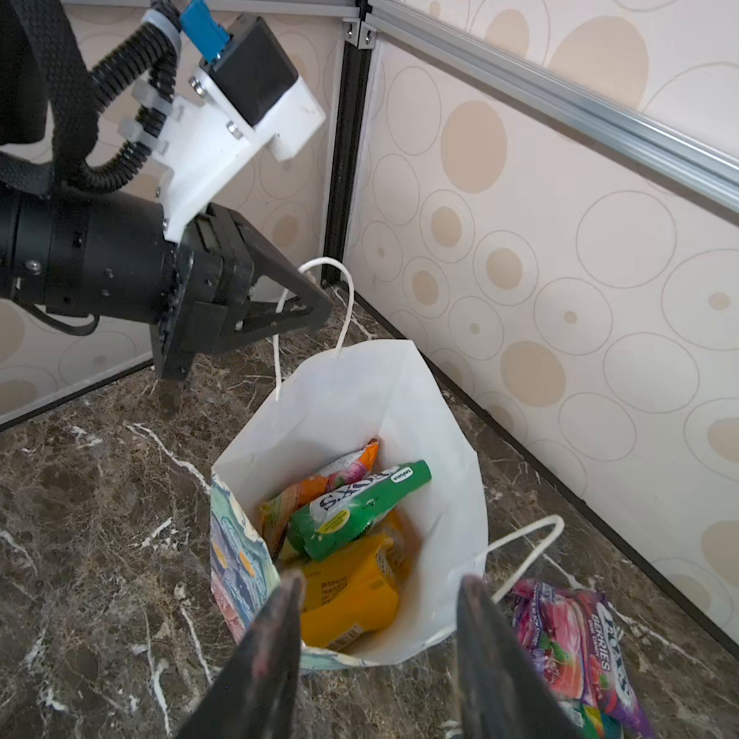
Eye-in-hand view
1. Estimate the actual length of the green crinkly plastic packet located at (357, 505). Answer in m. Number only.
0.14
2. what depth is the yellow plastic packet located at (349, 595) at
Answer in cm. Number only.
35
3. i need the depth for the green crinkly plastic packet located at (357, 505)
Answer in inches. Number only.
14
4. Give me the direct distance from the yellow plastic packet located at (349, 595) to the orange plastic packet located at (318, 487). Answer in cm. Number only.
10
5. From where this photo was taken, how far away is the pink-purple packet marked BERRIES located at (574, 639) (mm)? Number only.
449
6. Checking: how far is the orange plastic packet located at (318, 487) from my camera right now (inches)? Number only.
17
